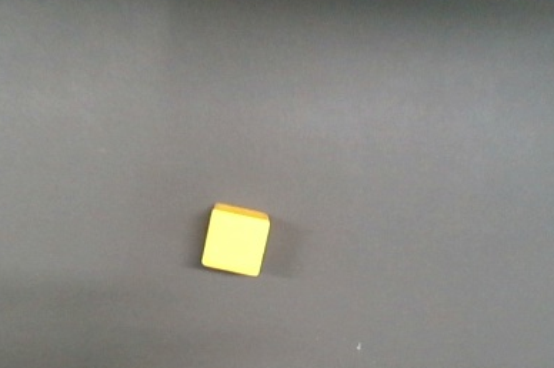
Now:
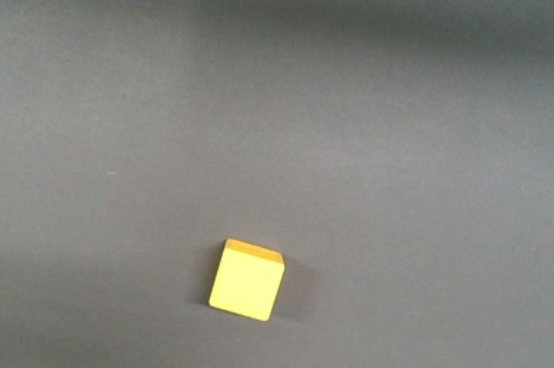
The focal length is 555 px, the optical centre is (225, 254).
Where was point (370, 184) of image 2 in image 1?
[346, 142]
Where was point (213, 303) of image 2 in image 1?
[205, 262]
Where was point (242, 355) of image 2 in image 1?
[237, 314]
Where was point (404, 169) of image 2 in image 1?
[377, 125]
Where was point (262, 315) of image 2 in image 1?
[252, 272]
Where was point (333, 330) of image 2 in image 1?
[321, 283]
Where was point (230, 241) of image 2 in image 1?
[218, 205]
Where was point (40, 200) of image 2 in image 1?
[37, 180]
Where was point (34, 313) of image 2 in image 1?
[40, 288]
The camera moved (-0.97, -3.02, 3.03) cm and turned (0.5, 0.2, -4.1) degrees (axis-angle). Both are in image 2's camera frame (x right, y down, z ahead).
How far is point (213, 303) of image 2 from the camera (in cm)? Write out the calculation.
In image 1: (205, 262)
Lens distortion: small
Without the rotation = (205, 262) rotated by (-0.5, -0.2, 4.1) degrees = (202, 265)
Shift in y = 265 - 303 = -38 px
Pixels from centre = 265 - 254 = 11 px
Depth = (focal length * move down - pixels from centre * move ahead) / shift = (555 * (-3.02) - 11 * 3.03) / (-38) = (-1676.1 - 33.33) / (-38) = -1709.43 / (-38) = 45.0 cm
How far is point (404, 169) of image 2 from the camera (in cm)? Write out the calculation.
In image 1: (377, 125)
Lens distortion: small
Without the rotation = (377, 125) rotated by (-0.5, -0.2, 4.1) degrees = (383, 141)
Shift in y = 141 - 169 = -28 px
Pixels from centre = 141 - 254 = -113 px
Depth = (focal length * move down - pixels from centre * move ahead) / shift = (555 * (-3.02) - (-113) * 3.03) / (-28) = (-1676.1 - (-342.39)) / (-28) = -1333.71 / (-28) = 47.6 cm
